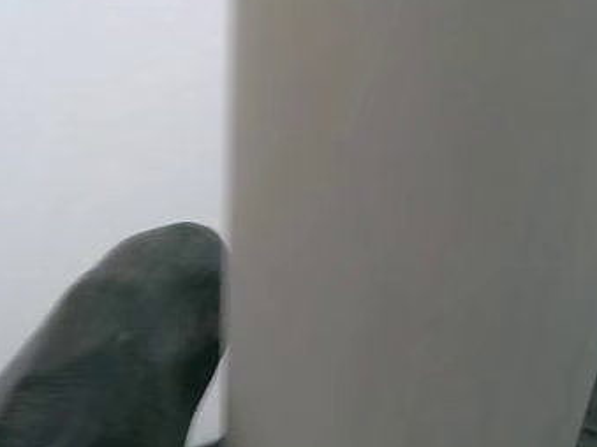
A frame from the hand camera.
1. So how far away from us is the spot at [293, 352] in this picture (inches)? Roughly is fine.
3 in
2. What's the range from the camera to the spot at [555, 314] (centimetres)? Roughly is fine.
7 cm
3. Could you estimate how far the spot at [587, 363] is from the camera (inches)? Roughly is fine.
3 in
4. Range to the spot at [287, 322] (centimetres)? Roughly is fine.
7 cm
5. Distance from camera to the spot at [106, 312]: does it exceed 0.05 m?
Yep
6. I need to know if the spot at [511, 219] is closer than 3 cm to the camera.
Nope
